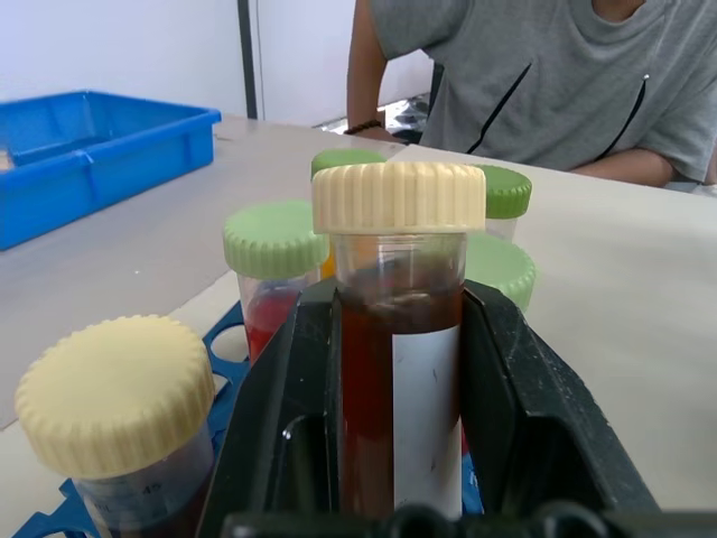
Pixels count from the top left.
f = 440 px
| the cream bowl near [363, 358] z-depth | not in the image |
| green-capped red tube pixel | [271, 270] |
